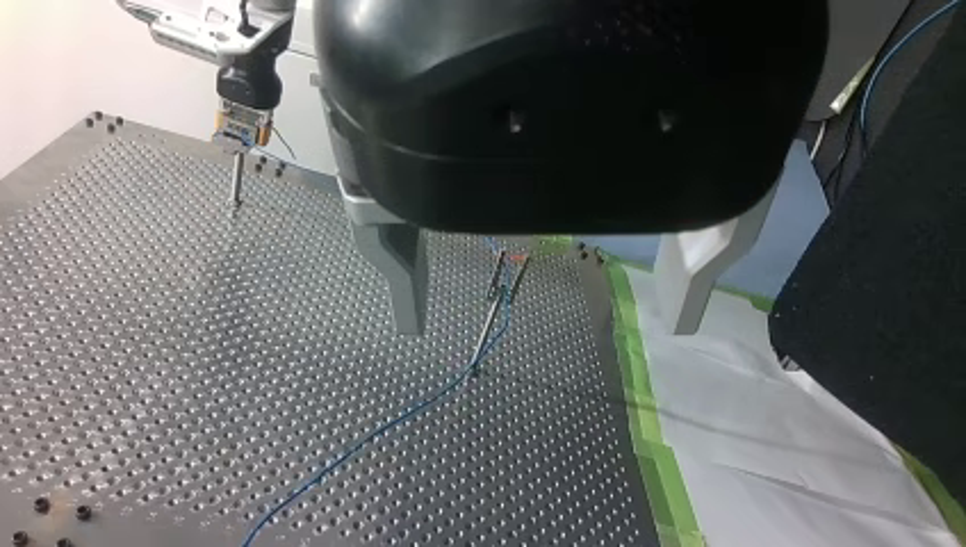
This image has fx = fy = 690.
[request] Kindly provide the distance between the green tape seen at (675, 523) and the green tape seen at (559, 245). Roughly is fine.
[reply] 542 millimeters
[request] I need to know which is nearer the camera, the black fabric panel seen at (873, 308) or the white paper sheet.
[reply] the white paper sheet
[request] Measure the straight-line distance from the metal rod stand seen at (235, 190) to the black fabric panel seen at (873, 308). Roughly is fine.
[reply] 908 millimeters
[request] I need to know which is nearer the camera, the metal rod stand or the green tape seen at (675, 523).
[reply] the green tape
